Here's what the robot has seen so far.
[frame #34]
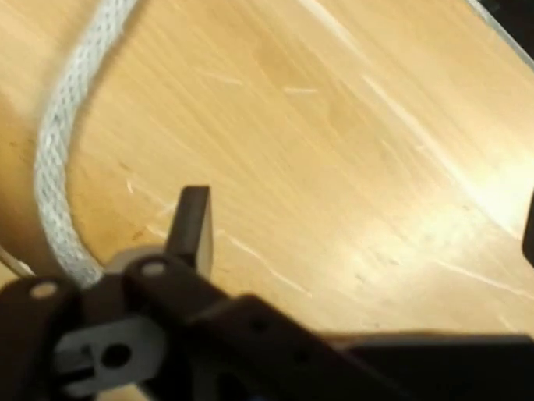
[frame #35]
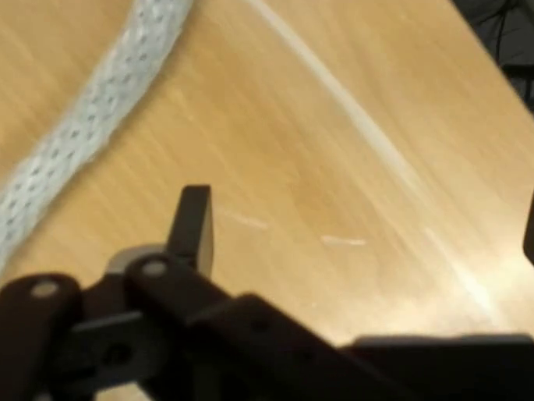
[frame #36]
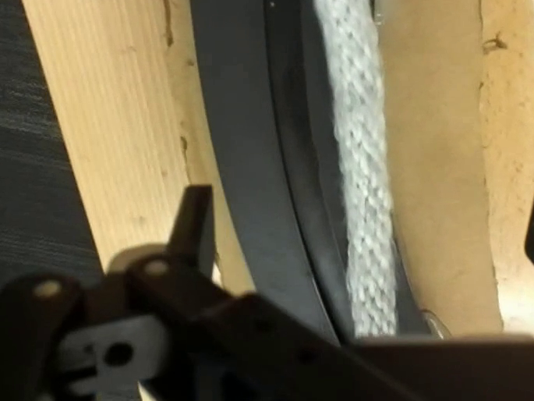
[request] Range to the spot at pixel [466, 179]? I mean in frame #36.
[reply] 24 centimeters
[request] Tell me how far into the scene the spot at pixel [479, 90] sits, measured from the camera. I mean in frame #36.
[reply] 22 centimeters
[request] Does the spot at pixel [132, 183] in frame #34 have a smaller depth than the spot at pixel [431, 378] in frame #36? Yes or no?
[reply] No
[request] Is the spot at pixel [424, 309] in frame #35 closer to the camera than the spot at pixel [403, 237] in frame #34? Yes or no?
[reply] Yes
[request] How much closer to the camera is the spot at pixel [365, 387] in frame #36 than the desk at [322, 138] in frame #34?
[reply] 25 centimeters
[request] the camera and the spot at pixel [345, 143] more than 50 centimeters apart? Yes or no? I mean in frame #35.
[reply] No
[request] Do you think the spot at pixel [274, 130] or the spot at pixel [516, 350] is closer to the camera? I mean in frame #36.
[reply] The spot at pixel [516, 350]
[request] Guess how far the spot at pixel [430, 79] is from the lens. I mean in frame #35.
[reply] 21 centimeters
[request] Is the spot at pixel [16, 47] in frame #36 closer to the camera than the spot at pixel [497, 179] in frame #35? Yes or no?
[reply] No
